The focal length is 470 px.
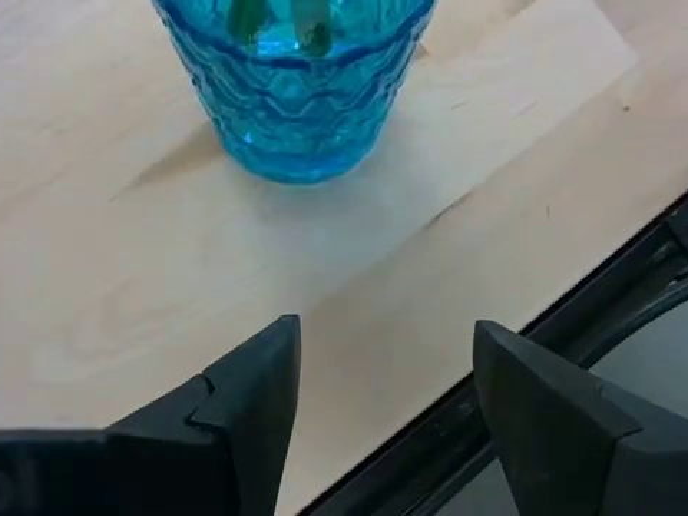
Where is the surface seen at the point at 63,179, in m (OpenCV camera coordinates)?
(-0.098, -0.027, 0.162)

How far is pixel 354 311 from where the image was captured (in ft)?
0.54

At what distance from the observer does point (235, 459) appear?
65 millimetres

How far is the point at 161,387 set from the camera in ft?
0.52

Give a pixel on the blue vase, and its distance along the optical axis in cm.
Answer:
(295, 72), 9.3 cm

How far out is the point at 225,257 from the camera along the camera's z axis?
164 mm

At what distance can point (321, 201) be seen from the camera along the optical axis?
0.17 metres

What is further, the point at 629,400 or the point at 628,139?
the point at 628,139

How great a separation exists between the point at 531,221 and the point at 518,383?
4.14 inches

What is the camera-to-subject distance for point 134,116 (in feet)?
0.55

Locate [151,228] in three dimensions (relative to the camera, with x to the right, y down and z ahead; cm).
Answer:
(-6.7, -1.0, 16.3)

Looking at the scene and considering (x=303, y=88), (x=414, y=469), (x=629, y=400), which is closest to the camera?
(x=629, y=400)

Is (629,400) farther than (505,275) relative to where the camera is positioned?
No

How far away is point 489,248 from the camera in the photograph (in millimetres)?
172

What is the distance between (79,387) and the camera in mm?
156

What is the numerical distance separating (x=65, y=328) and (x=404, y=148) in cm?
13.5

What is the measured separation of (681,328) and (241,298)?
166 mm

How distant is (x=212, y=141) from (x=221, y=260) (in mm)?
43
